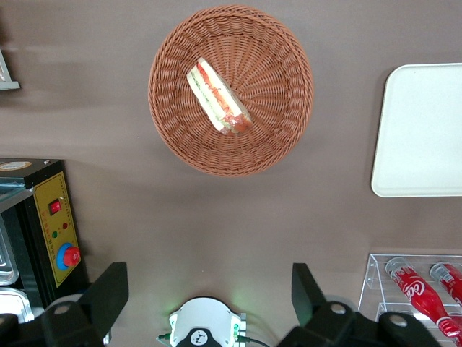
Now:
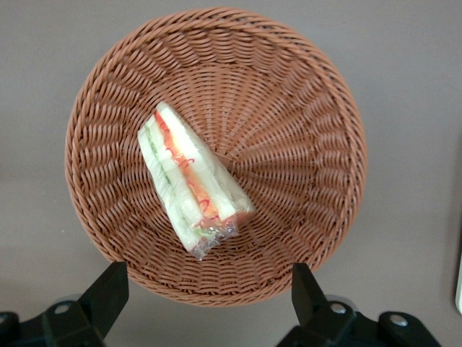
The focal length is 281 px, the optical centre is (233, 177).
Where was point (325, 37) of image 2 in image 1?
[297, 18]
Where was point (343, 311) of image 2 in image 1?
on the gripper
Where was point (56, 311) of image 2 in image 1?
on the gripper
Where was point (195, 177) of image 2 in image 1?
[221, 97]
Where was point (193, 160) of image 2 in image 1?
[220, 89]
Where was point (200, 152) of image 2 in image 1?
[223, 85]
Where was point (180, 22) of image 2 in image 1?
[214, 12]
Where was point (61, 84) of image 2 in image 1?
[139, 46]
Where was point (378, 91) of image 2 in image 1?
[328, 52]
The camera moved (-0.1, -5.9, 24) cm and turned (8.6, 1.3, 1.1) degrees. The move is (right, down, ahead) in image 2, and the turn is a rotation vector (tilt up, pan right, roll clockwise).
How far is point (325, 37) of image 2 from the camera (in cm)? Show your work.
In image 1: (297, 18)
Lens distortion: small
With the camera's turn undone = (297, 18) rotated by (-8.6, -1.3, -1.1) degrees = (284, 69)
Disparity in x = 284 - 325 = -41 px
Pixels from centre = 284 - 233 = 51 px
Depth = (focal length × move right - pixels from centre × move ahead) / disparity = (281 × (-0.1) - 51 × 24) / (-41) = (-28.1 - 1224) / (-41) = -1252.1 / (-41) = 30.5 cm
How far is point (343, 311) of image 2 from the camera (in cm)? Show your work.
In image 1: it moves with the camera, so can't triangulate
Depth by eye ≈ 10.1 cm
